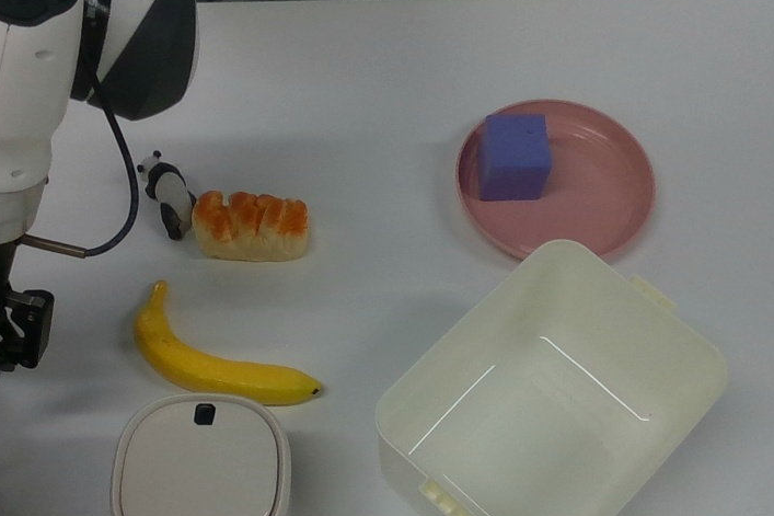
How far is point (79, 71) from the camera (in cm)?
63.2
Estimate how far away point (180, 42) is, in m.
0.638
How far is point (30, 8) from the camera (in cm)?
52.3
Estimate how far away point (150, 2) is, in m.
0.629
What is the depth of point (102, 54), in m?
0.625
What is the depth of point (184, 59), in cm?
64.9
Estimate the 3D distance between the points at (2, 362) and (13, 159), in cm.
20.5
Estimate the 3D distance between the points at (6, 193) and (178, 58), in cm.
14.5
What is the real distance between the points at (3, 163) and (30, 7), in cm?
10.2
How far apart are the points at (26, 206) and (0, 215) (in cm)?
1.9
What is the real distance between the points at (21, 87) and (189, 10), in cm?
14.9
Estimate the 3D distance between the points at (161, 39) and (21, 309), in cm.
22.0
